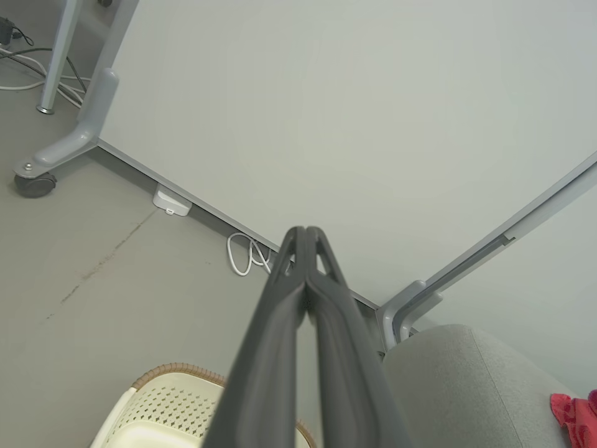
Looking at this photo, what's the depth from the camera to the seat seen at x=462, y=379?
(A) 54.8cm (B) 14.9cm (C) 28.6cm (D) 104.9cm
A
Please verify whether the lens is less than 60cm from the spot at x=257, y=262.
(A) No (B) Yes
A
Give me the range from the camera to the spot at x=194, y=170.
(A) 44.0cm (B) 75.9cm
B
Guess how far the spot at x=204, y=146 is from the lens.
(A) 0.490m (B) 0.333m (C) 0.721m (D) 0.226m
C
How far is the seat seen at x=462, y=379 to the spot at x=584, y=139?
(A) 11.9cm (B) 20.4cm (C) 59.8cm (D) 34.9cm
C
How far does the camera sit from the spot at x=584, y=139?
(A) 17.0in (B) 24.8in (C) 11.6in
B
